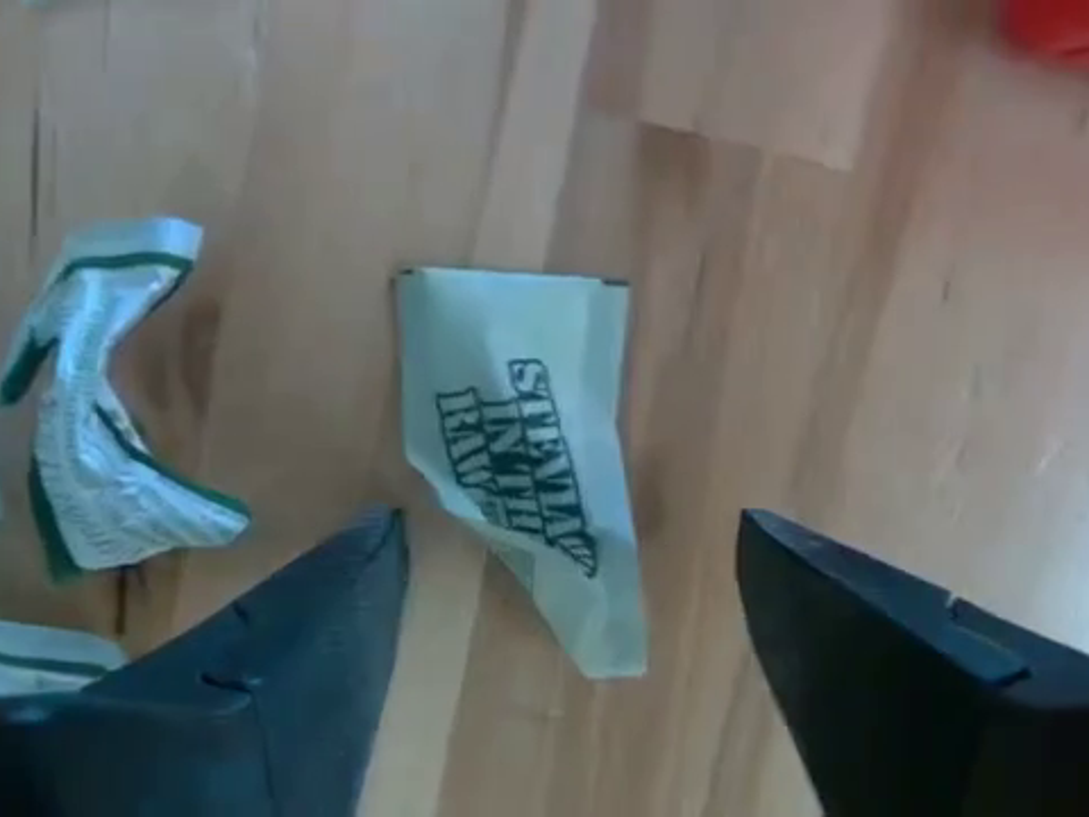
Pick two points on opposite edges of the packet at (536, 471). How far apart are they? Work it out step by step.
True size ~ 2.9 cm
Edge pixels: (424, 478), (623, 467)
Size in pixels = sqrt((623 - 424)**2 + (478 - 467)**2) = 199 px
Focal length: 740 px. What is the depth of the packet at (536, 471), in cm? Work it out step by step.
Depth = focal length * true size / size in pixels = 740 * 2.9 / 199 = 10.8 cm
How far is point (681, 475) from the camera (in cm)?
11.3
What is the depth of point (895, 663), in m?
0.070
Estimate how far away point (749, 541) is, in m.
0.100
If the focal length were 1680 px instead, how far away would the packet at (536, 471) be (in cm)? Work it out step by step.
Depth = focal length * true size / size in pixels = 1680 * 2.9 / 199 = 24.5 cm
